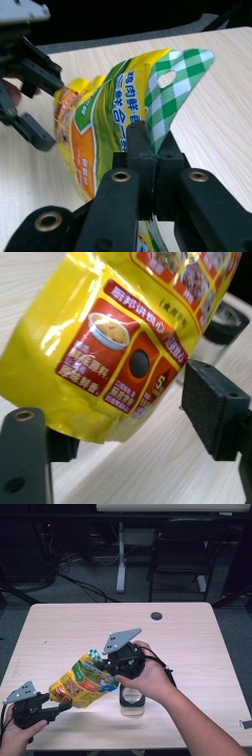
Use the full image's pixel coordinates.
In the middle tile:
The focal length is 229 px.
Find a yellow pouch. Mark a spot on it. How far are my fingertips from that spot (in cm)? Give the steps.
Where the fingertips would meet: at (142, 382), depth: about 11.2 cm
Yellow pouch: at (109, 352), depth: about 8.2 cm
Ahead = object depth - fingertip depth = 8.2 - 11.2 = -3.0 cm
Right of the fingertips: about -1.4 cm
Down from the fingertips: about -1.1 cm
Total distance = sqrt(ahead^2 + right^2 + down^2) = sqrt((-3.0)^2 + (-1.4)^2 + (-1.1)^2) = 3.5 cm
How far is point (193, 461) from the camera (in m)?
0.205
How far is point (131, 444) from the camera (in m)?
0.199
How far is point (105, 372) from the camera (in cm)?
8.2
